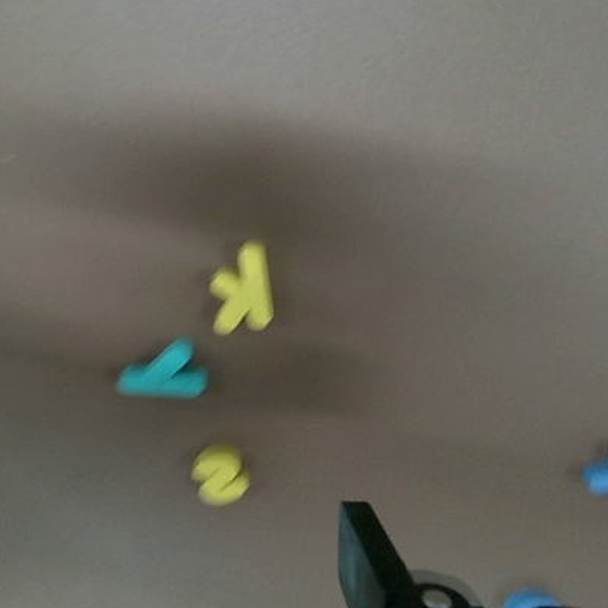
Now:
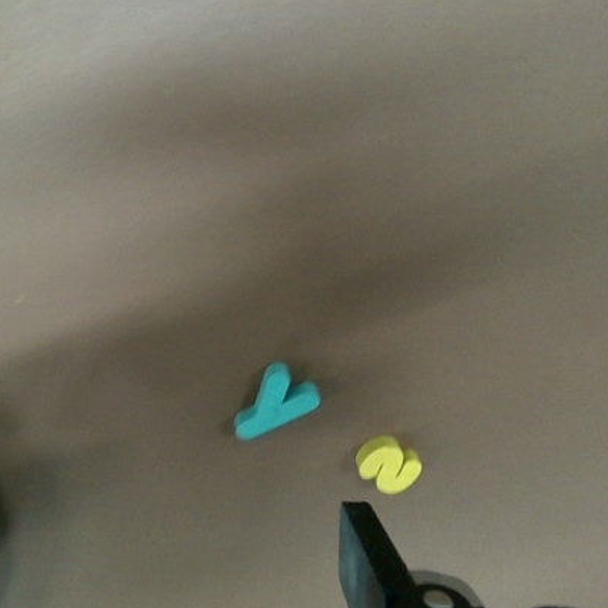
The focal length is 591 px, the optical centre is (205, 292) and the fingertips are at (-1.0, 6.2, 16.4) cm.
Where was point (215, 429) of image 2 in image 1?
[101, 370]
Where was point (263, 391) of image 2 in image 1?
[161, 358]
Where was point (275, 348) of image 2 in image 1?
[192, 328]
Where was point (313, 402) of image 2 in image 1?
[196, 390]
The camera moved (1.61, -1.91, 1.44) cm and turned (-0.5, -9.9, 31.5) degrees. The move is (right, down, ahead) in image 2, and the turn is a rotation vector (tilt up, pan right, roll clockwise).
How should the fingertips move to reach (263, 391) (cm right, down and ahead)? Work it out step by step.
Same point in image 1: (161, 358)
Lens distortion: small
With the camera's turn undone = (161, 358) rotated by (0.5, 9.9, -31.5) degrees = (298, 339)
Shift in y = 339 − 391 = -52 px
Pixels from centre = 339 − 292 = 47 px
Depth = (focal length × move down − pixels from centre × move ahead) ÷ shift = (591 × (-1.91) − 47 × 1.44) ÷ (-52) = (-1128.81 − 67.68) ÷ (-52) = -1196.49 ÷ (-52) = 23.0 cm
Right of the camera = (x − centre x) × depth ÷ focal length = (263 − 205) × 23.0 ÷ 591 = 2.3 cm
Down from the camera = (y − centre y) × depth ÷ focal length = (391 − 292) × 23.0 ÷ 591 = 3.9 cm
From the fingertips = (right, down, depth) − fingertips = (2.3, 3.9, 23.0) − (-1.0, 6.2, 16.4) = (3.3, -2.3, 6.6) cm
Between the fingers? no
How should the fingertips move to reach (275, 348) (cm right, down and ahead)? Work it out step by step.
Same point in image 1: (192, 328)
Lens distortion: small
With the camera's turn undone = (192, 328) rotated by (0.5, 9.9, -31.5) degrees = (309, 297)
Shift in y = 297 − 348 = -51 px
Pixels from centre = 297 − 292 = 5 px
Depth = (focal length × move down − pixels from centre × move ahead) ÷ shift = (591 × (-1.91) − 5 × 1.44) ÷ (-51) = (-1128.81 − 7.2) ÷ (-51) = -1136.01 ÷ (-51) = 22.3 cm
Right of the camera = (x − centre x) × depth ÷ focal length = (275 − 205) × 22.3 ÷ 591 = 2.6 cm
Down from the camera = (y − centre y) × depth ÷ focal length = (348 − 292) × 22.3 ÷ 591 = 2.1 cm
From the fingertips = (right, down, depth) − fingertips = (2.6, 2.1, 22.3) − (-1.0, 6.2, 16.4) = (3.6, -4.1, 5.9) cm
Between the fingers? no
